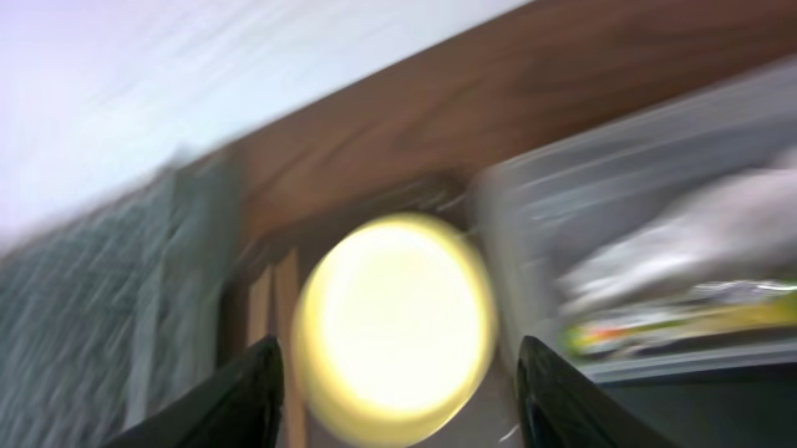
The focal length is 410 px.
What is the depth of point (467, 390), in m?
0.313
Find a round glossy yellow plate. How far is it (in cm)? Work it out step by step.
Position in the image: (394, 321)
Edges: (314, 411), (474, 251)
Size in pixels = √((474 − 314)² + (411 − 251)²) = 226 px
Real size ≈ 21.4 cm
Depth = focal length × real size ÷ size in pixels = 410 × 21.4 ÷ 226 = 38.8 cm
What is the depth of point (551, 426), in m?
0.082
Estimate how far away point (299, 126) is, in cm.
50.7
